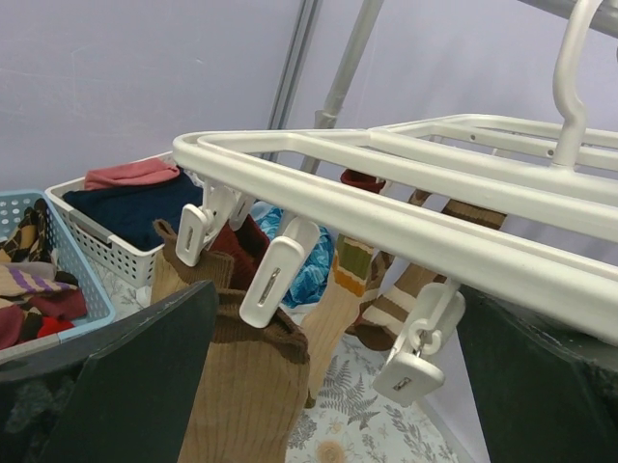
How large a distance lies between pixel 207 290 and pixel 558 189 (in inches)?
8.35

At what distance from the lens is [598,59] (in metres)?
0.451

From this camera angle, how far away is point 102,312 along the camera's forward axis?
53.8 centimetres

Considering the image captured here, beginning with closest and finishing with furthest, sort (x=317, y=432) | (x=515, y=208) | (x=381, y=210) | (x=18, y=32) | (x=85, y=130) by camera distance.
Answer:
(x=381, y=210)
(x=515, y=208)
(x=317, y=432)
(x=18, y=32)
(x=85, y=130)

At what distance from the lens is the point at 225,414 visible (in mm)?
247

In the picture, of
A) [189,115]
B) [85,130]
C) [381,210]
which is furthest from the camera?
[189,115]

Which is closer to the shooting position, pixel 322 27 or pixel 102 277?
pixel 102 277

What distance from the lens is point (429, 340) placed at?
5.27 inches

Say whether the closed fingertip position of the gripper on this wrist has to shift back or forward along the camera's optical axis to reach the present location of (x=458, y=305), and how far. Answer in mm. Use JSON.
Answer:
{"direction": "back", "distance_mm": 20}

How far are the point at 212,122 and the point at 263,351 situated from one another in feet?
2.445

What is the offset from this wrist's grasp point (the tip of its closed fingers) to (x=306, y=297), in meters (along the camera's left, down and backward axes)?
(0.012, 0.092, -0.562)

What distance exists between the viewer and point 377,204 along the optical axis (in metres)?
0.140

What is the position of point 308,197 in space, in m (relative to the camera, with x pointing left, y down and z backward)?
(0.000, -0.013, -0.159)

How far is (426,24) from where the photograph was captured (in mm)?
626

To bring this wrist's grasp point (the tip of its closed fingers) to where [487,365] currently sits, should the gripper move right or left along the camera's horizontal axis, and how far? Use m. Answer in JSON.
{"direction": "right", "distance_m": 0.041}

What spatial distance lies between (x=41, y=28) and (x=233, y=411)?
2.232ft

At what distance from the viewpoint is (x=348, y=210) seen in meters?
0.144

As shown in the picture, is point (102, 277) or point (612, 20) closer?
point (612, 20)

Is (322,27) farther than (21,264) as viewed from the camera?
Yes

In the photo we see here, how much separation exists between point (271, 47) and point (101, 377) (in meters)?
0.857

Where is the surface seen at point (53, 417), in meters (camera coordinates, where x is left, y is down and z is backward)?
(0.040, 0.030, -0.068)

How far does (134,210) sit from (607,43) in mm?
704

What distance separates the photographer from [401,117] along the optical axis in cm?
67.9

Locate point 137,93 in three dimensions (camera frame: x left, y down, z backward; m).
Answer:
(0.309, -0.251, -0.776)

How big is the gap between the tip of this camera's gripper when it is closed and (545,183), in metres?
0.172

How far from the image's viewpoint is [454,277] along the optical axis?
11.6 cm

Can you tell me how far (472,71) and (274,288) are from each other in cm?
53.1
